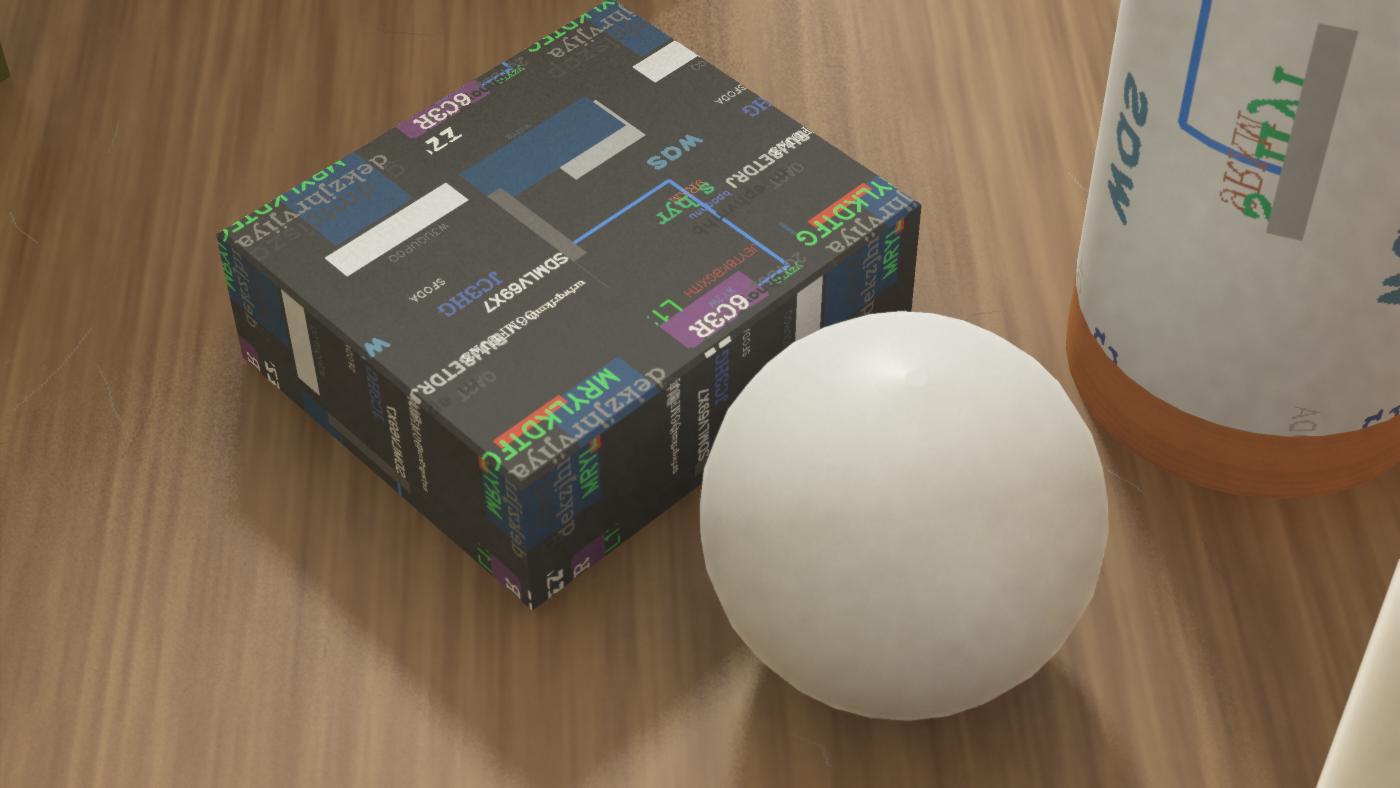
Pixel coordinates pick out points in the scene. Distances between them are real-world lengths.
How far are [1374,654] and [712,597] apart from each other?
161mm

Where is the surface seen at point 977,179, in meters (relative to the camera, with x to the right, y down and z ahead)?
(0.049, -0.038, 0.411)

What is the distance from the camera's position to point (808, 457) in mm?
301

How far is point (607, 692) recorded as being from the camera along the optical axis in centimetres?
33.8

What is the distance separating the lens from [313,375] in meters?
0.362

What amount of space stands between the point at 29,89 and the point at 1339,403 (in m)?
0.241

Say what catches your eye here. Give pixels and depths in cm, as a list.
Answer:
- ball [904, 515]: 29.5 cm

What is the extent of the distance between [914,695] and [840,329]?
0.051 metres

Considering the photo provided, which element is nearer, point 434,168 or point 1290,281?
point 1290,281

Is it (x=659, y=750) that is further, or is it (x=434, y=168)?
(x=434, y=168)

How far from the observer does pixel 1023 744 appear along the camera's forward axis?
0.332 meters

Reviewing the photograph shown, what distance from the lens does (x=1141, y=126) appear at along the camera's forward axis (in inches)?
12.96

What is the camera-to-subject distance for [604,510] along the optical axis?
34.6 centimetres

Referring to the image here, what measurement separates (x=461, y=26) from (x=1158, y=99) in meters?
0.163

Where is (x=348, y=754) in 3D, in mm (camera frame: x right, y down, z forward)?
(-50, 52, 331)

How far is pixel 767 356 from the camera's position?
14.01 inches

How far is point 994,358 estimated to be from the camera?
1.014 ft
